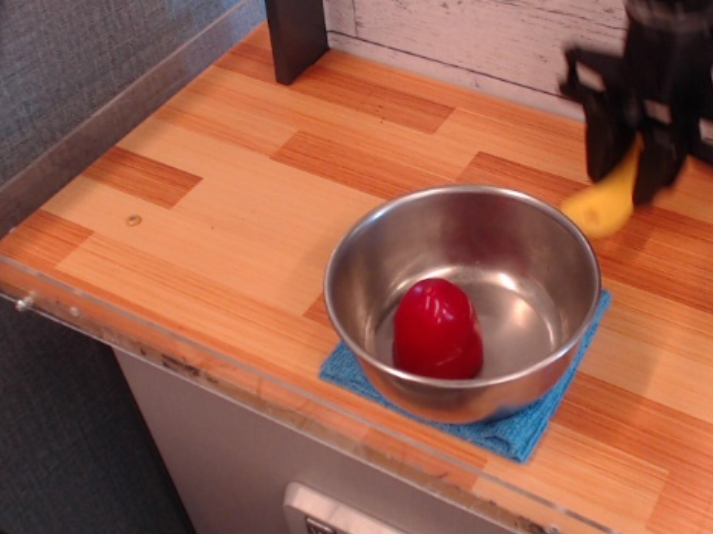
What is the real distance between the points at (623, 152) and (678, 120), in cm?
5.4
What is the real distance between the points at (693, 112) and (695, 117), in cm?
0.3
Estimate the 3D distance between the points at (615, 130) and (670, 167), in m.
0.038
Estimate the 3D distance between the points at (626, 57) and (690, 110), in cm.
3.9
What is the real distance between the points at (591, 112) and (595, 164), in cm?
3.1
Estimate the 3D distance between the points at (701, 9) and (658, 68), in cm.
3.2
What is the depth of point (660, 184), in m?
0.461
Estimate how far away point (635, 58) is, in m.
0.434
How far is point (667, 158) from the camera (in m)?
0.447
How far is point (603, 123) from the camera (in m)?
0.464
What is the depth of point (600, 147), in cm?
47.5
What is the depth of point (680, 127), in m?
0.443
